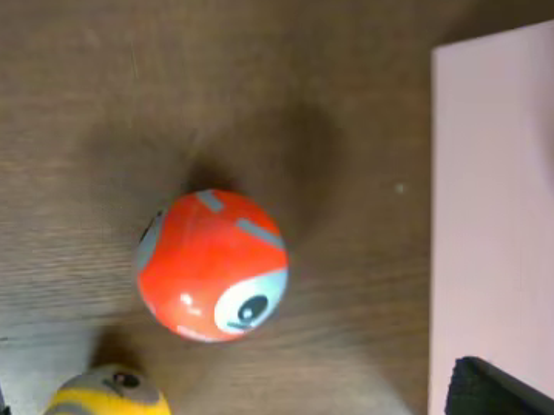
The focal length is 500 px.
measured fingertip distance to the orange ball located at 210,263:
3 inches
